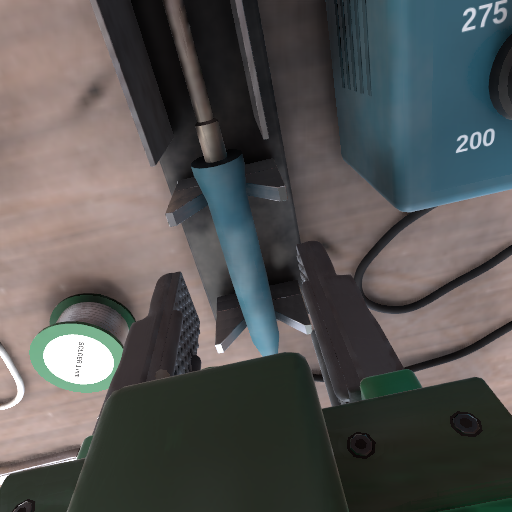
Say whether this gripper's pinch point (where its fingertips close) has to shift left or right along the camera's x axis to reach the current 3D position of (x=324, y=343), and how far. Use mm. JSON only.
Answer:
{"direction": "right", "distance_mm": 23}

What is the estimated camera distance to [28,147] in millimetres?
176

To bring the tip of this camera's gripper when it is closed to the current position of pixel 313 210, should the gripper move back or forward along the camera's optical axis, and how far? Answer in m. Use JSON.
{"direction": "forward", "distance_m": 0.044}

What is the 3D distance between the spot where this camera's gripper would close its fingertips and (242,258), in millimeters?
12

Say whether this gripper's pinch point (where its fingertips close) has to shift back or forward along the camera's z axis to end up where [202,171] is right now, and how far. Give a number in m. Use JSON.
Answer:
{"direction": "back", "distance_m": 0.019}

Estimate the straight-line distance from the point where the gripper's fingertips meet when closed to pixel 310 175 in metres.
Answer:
0.072

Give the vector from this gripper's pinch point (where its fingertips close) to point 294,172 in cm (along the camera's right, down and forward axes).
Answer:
(2.4, -5.6, 3.3)

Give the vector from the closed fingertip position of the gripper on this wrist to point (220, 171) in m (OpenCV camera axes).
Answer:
(-0.009, -0.044, -0.020)

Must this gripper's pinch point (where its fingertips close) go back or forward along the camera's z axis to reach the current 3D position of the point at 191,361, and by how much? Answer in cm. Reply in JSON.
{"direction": "back", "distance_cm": 2.1}

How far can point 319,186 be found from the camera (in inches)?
7.68

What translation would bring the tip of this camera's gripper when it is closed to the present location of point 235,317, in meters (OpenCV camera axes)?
(-0.006, 0.020, 0.037)

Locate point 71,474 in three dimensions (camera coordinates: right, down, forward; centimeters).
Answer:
(-3.5, 4.1, 7.0)

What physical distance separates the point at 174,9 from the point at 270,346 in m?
0.149

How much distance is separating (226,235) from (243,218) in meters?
0.010

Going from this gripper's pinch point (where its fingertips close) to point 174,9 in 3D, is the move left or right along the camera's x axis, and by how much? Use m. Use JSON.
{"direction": "left", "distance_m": 0.022}

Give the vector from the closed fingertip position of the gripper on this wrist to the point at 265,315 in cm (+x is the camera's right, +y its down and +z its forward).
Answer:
(0.9, 1.7, 2.2)

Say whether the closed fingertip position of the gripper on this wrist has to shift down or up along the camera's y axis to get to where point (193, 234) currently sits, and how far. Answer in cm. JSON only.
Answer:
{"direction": "up", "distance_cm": 2.4}

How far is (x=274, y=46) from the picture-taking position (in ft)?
0.533

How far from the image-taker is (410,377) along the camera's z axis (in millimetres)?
81
